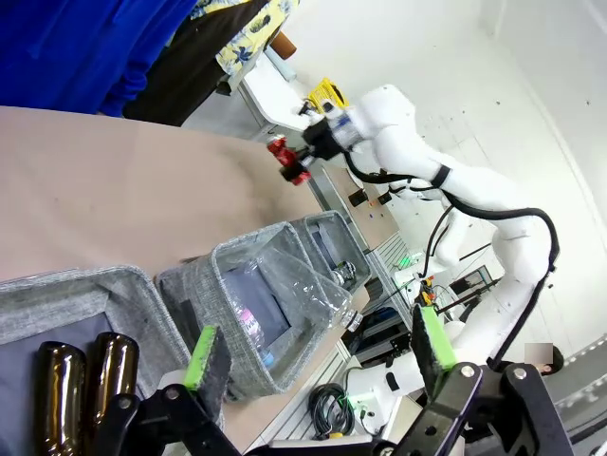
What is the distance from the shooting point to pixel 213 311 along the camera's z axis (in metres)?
0.419

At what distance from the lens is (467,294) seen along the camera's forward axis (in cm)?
255.8

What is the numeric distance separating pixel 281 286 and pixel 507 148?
10.174 feet

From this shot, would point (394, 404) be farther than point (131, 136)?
Yes

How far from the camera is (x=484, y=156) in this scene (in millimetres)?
2969

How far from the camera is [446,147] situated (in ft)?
10.290

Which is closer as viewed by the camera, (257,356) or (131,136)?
(257,356)

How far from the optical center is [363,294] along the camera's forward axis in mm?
1095

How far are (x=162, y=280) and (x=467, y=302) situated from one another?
8.846 feet

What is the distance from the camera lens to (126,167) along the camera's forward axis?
20.45 inches

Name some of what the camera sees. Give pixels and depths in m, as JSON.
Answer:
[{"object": "red can", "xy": [290, 160], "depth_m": 0.766}]

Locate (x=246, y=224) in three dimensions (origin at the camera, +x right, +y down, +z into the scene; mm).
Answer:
(-126, -19, 739)

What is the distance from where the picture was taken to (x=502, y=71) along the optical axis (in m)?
2.763

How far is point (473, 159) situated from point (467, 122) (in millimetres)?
375

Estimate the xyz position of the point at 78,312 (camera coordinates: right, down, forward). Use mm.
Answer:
(-265, 92, 336)

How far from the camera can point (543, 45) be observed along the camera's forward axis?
7.799ft

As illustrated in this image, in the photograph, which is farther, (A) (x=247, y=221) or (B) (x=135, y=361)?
(A) (x=247, y=221)

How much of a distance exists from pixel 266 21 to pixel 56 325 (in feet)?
3.487
